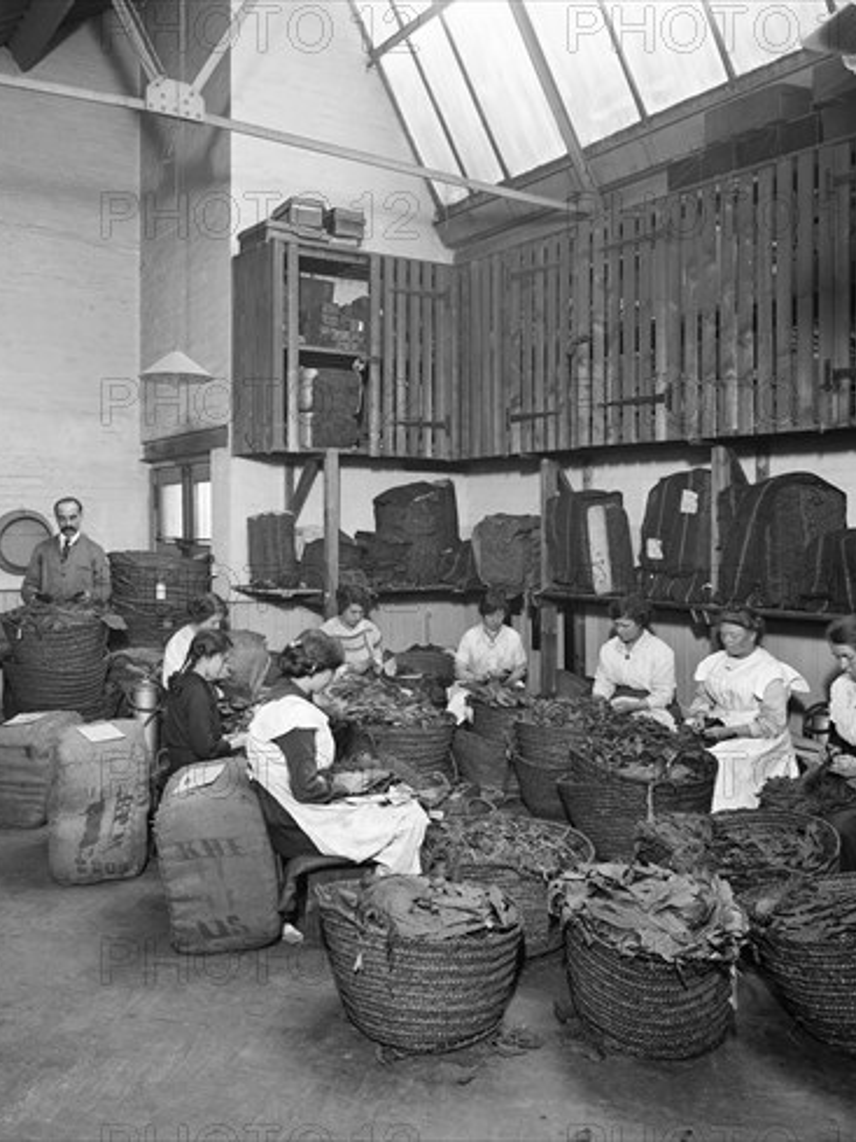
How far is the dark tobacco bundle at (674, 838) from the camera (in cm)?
432.8
